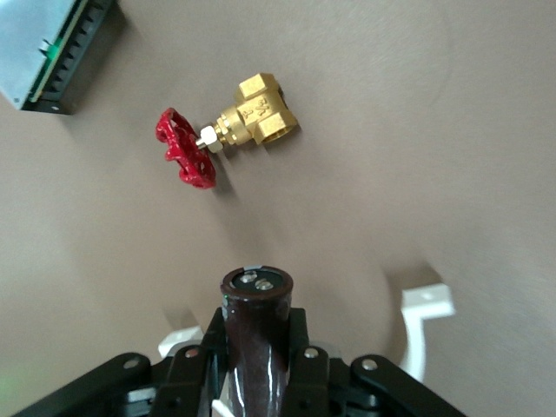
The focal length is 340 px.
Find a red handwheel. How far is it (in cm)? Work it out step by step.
Pixel: (175, 130)
Endpoints: (160, 115), (208, 188)
Size in the image = sqrt((208 - 160)**2 + (188 - 115)**2) = 87 px
Physical size ~ 4.9 cm
Depth = focal length * physical size / size in the image = 340 * 4.9 / 87 = 19.1 cm
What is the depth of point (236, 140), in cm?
19.8
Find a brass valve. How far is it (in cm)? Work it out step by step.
Pixel: (259, 116)
Endpoints: (196, 141), (281, 99)
Size in the image = sqrt((281 - 196)**2 + (141 - 99)**2) = 95 px
Physical size ~ 5.6 cm
Depth = focal length * physical size / size in the image = 340 * 5.6 / 95 = 20.0 cm
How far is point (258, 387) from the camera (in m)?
0.14
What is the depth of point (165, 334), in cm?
27.1
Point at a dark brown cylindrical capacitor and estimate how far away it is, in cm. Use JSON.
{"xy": [257, 291], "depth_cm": 13.3}
